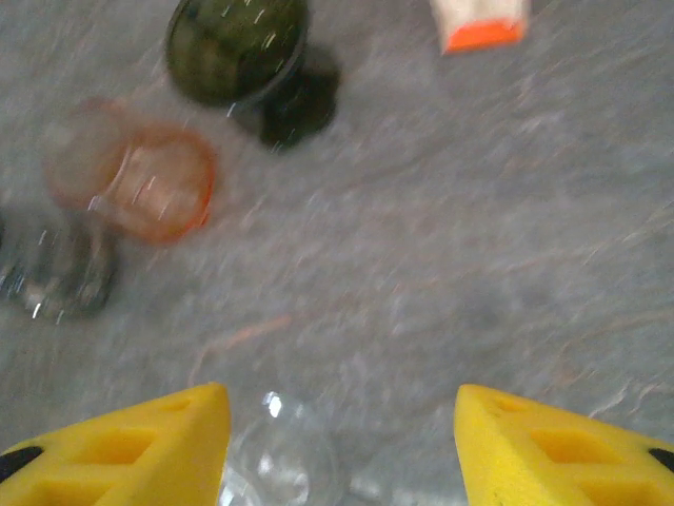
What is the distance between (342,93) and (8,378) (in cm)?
40.4

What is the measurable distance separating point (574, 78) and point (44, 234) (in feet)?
1.282

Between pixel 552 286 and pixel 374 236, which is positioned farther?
pixel 374 236

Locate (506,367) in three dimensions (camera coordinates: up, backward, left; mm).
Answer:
(-74, -259, -104)

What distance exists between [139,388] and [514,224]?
31.9 centimetres

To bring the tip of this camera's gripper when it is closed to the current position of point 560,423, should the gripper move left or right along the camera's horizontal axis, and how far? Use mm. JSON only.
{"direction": "right", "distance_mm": 38}

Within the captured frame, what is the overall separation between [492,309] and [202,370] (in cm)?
22.3

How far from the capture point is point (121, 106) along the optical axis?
392 millimetres

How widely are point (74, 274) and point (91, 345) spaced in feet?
0.260

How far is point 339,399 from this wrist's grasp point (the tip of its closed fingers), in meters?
0.207

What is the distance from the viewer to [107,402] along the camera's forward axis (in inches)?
13.69

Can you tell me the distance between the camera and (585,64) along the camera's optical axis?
270 mm

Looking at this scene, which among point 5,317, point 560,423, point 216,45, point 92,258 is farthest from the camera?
point 5,317

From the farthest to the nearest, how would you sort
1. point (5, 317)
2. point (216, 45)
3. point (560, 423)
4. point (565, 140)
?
point (5, 317), point (216, 45), point (565, 140), point (560, 423)

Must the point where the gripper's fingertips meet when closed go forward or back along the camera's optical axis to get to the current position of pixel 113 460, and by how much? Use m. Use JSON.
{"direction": "back", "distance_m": 0.022}

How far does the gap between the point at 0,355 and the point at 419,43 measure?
0.473m

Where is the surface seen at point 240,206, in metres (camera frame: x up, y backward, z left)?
(0.035, -0.335, 0.082)

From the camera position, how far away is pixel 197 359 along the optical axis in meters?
0.327

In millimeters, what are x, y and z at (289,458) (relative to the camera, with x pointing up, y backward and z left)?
(-149, -293, 37)

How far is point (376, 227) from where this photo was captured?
11.72 inches

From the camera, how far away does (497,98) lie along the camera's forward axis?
0.934 feet

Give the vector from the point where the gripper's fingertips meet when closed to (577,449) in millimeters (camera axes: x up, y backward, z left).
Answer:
(1, 23, -40)

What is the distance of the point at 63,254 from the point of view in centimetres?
31.2

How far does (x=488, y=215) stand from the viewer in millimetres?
275

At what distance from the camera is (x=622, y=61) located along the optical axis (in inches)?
10.37

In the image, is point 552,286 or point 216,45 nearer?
point 552,286

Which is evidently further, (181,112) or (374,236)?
(181,112)
